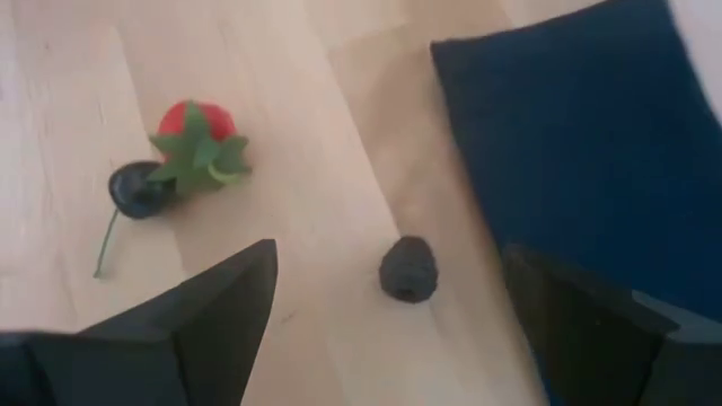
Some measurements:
Question: How far would my fingertips travel in a straight line to get to the dark bumpy berry at <406, 270>?
Answer: 2.6 cm from the fingertips.

Question: How far in front of the end effector tip, along its axis, is the navy rectangle at <575, 146>?
Answer: The navy rectangle at <575, 146>: 5.3 cm.

Question: To line the hand up with the navy rectangle at <575, 146>, how far left or right, and how far up or down?
Answer: Move 7.9 cm right and 2.5 cm up.

Question: Compute the displacement from the fingertips to the dark stemmed berry at <138, 187> in the end-effector frame.
Answer: The move is 9.5 cm left, 1.2 cm up and 3.7 cm forward.

Question: Is the red strawberry at <195, 133> rightward of where the gripper currently is?
Answer: No.

Question: Quick check: fingertips to the red strawberry at <195, 133>, along the approach axis, how far?
Answer: Approximately 4.2 cm.

